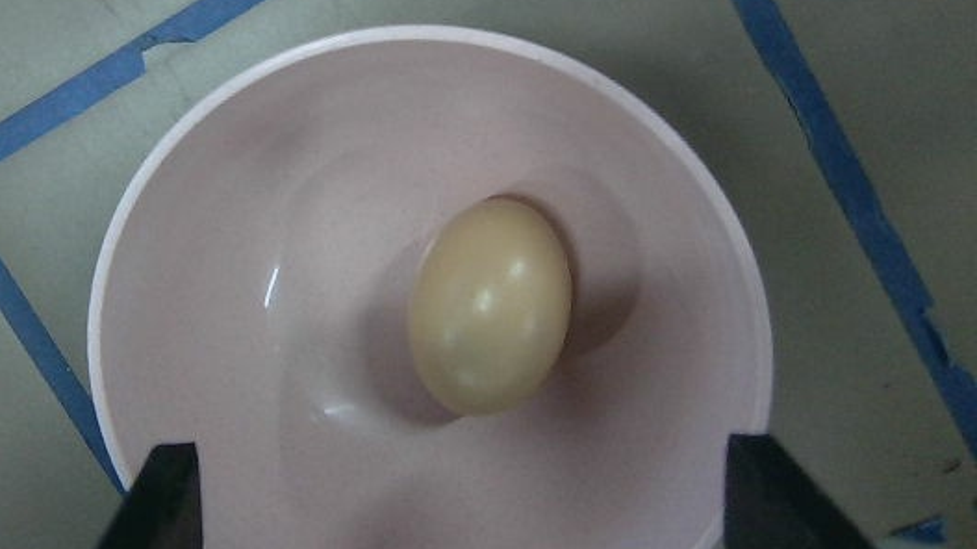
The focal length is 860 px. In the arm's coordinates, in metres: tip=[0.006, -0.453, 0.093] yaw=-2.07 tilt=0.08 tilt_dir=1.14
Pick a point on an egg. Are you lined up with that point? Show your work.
Egg: at (492, 297)
Where the gripper would land: (458, 352)
Gap right in the picture ≈ 0.009 m
Gap up in the picture ≈ 0.013 m
Picture right, in the arm's axes = (cos(yaw), sin(yaw)) = (cos(-2.07), sin(-2.07)) = (-0.479, -0.878)
Picture up, in the arm's axes = (-sin(yaw), cos(yaw)) = (0.878, -0.479)
Move = gap right × picture right + gap up × picture up = 0.009 × (-0.479, -0.878) + 0.013 × (0.878, -0.479) = (0.007, -0.014) m
Goal = tip + move = (0.006, -0.453) + (0.007, -0.014) = (0.013, -0.467) m
Distance to move = √(0.007² + (-0.014)²) = 0.016 m
Lined up (within 0.02 m)? 0.016 < 0.02, so yes
